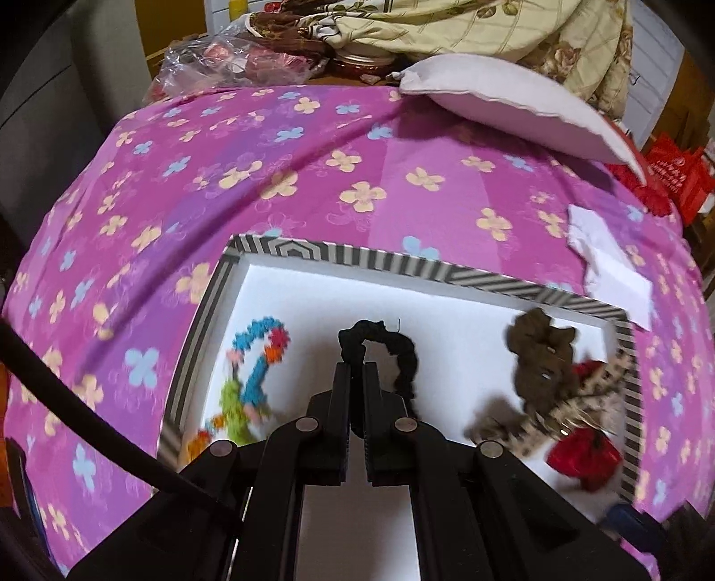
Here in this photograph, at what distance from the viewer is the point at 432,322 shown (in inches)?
7.27

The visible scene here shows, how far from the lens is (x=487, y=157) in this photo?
29.7 centimetres

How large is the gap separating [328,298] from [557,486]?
9.02 inches

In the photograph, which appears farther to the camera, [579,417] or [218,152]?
[218,152]

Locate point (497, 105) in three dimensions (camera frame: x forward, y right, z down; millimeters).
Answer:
(223, 157, -221)

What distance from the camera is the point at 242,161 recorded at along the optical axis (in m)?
0.269

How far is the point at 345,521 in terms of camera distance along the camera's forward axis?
12.4 centimetres

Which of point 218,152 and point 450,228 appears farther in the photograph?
point 218,152

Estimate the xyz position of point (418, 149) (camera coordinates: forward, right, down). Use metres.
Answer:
(0.289, 0.072, -0.181)

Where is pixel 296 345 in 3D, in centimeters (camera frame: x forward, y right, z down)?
(17.3, -4.0, 2.9)

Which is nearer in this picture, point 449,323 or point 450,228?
point 449,323

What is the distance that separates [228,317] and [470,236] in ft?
0.690

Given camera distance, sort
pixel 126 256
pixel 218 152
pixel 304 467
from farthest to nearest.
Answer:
pixel 218 152
pixel 126 256
pixel 304 467

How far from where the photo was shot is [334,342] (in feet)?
0.577

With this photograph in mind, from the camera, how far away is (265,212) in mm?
231

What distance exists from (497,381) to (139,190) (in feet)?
1.438

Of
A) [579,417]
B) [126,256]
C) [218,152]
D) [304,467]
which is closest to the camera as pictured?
[304,467]

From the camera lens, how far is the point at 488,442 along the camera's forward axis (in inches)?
2.62

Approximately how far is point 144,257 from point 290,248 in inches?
5.51

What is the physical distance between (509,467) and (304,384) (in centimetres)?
13.0

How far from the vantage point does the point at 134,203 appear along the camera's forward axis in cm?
24.3

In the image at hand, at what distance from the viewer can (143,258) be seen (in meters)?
0.181

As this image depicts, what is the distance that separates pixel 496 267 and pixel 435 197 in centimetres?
9.1
